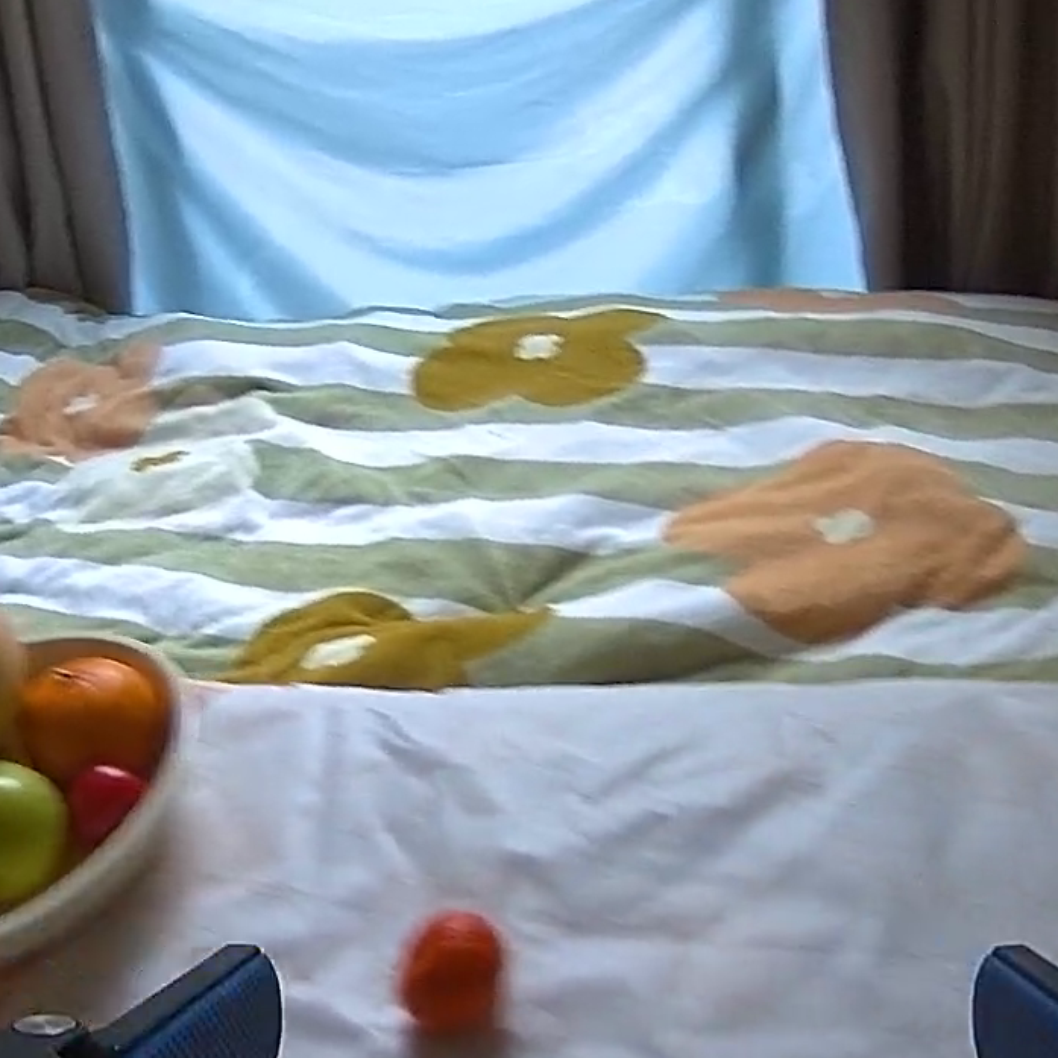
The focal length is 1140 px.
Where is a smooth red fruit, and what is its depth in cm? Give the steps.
Pixel: (448, 979)
Edges: (450, 913), (450, 1032)
Span in the image = 1032 − 913 = 119 px
True span ≈ 3.7 cm
Depth = focal length × true span / span in the image = 1140 × 3.7 / 119 = 35.4 cm
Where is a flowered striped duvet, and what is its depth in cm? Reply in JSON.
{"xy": [802, 486], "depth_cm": 95.8}
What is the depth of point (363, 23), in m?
1.419
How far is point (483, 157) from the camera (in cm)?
152.8
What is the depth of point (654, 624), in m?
0.808
